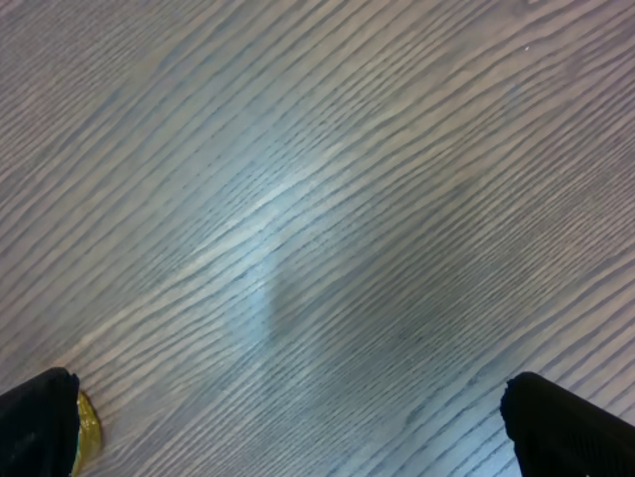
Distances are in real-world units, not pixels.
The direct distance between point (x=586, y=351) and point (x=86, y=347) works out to 32 cm.
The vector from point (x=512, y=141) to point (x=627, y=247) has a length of 10 cm.
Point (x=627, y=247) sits 27 cm from the camera.
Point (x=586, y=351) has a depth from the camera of 27 cm.
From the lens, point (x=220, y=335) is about 28 cm away.
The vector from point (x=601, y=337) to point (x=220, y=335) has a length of 24 cm.
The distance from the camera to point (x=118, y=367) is 28 cm.
